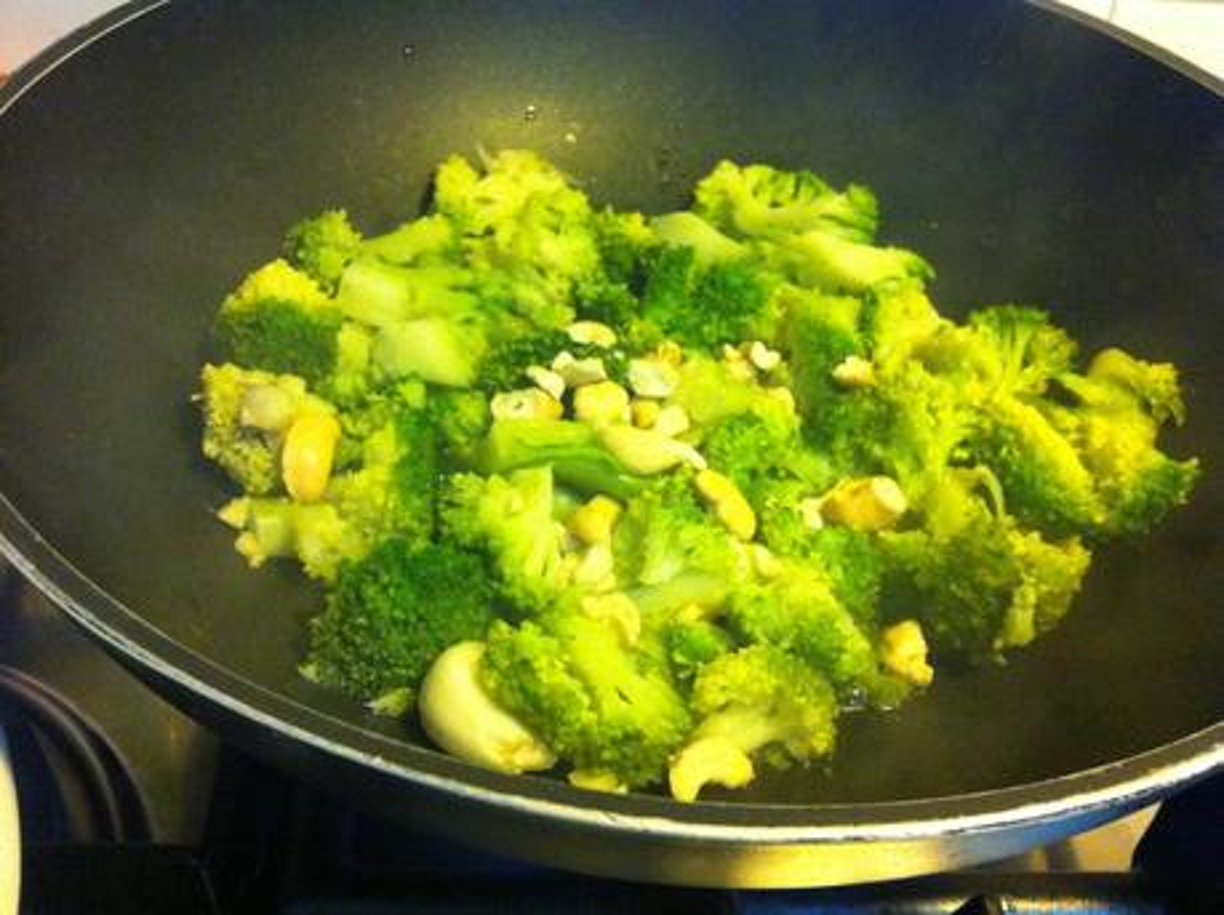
[request] How far away does the broccoli floret located at (x=1089, y=452) sit from the point where this was shot (centimetres)?
[reply] 45.4 cm
[request] Estimate the distance from the camera to the cooked broccoli located at (x=665, y=470). Answer in centimetres.
[reply] 44.8 cm
[request] Less than 70 cm from the camera: is that where point (x=222, y=30) is?
[reply] Yes
[request] What's the z-distance of point (x=596, y=508) from the camera (centimetres)?
[reply] 44.1 cm
[request] What's the camera's distance to point (x=590, y=422) (centimetres)?
[reply] 45.5 cm
[request] Let me check the distance from the cooked broccoli located at (x=665, y=470) to the broccoli floret located at (x=1089, y=452). Answer in centimetres.
[reply] 9.8 cm
[request] Where along the depth axis is point (x=332, y=545), counting from the camera (centimetres)?
[reply] 42.8 cm
